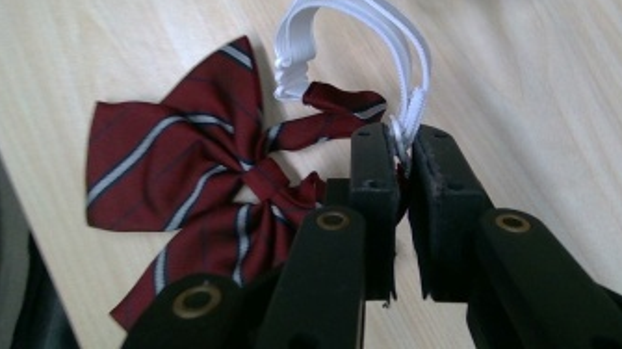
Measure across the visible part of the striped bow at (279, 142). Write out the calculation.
Physical span ≈ 14.5 cm
Edge pixels: (98, 227), (379, 96)
Apparent span = √((379 - 98)² + (227 - 96)²) = 310 px
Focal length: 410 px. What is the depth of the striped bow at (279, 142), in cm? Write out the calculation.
Depth = focal length × physical span / apparent span = 410 × 14.5 / 310 = 19.2 cm
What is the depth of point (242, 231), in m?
0.181
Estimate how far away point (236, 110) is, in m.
0.181
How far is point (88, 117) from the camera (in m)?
0.202
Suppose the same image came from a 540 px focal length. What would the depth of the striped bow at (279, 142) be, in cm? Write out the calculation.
Depth = focal length × physical span / apparent span = 540 × 14.5 / 310 = 25.3 cm
